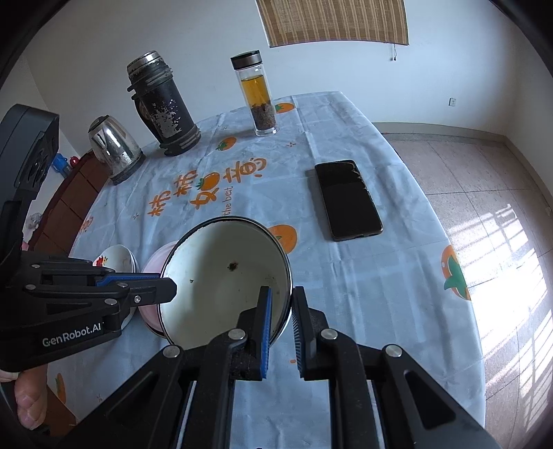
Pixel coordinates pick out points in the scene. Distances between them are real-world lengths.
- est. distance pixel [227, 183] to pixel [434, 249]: 37.6 cm
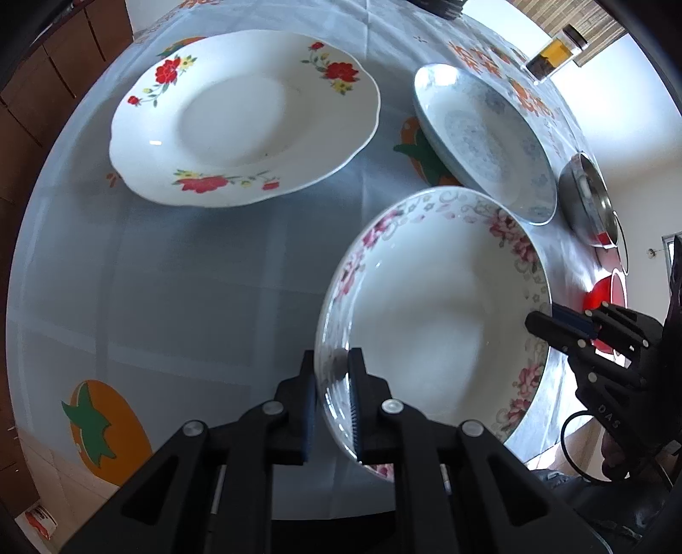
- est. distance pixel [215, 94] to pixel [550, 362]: 37.6 cm
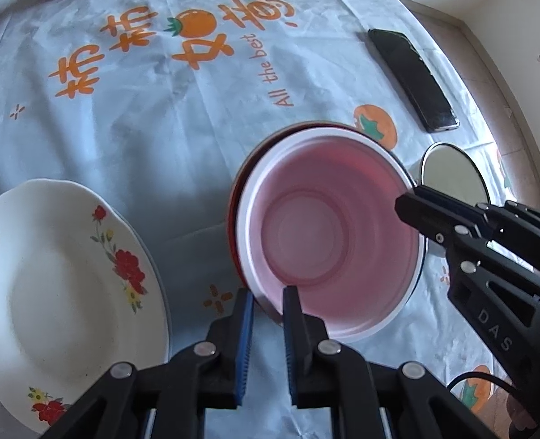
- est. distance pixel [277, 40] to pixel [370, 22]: 16.9 cm
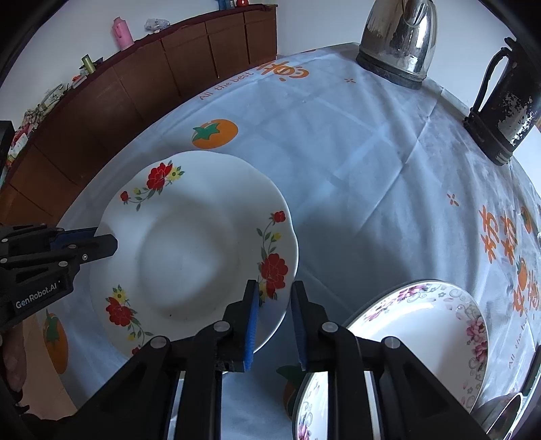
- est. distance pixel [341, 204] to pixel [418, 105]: 28.9 cm
